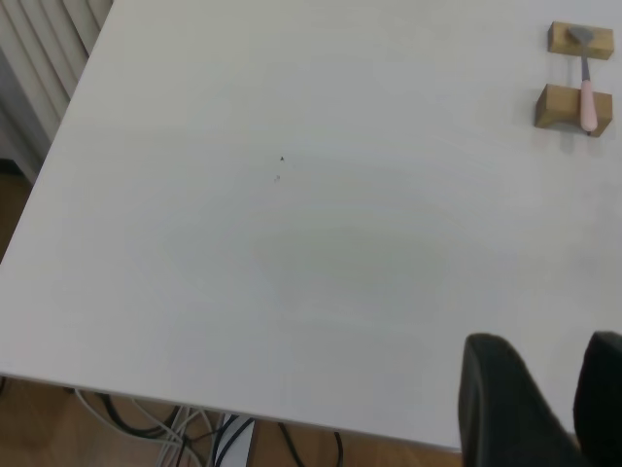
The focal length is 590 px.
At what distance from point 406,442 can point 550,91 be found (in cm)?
34.2

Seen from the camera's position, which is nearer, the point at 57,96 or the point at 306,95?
the point at 306,95

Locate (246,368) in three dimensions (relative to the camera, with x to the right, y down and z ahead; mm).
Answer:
(-56, 100, 465)

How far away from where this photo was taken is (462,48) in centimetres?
61.8

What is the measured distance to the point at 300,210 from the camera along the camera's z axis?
1.740 feet

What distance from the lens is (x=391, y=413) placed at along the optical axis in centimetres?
44.9

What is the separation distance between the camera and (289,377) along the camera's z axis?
46.2 centimetres

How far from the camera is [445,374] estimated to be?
1.519 ft

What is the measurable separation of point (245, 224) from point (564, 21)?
15.96 inches

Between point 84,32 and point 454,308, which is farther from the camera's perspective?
point 84,32

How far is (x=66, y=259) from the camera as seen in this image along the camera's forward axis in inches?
20.04

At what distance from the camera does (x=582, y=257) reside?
0.509 m

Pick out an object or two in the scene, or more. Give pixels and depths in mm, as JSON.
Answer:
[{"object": "spoon", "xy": [587, 102], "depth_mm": 540}]

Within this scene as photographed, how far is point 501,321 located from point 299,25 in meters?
0.369

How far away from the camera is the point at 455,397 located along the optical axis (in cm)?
45.3

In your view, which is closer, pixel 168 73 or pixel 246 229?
pixel 246 229

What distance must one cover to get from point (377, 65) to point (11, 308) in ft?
1.331

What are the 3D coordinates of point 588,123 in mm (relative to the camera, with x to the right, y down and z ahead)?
(240, -104, 532)
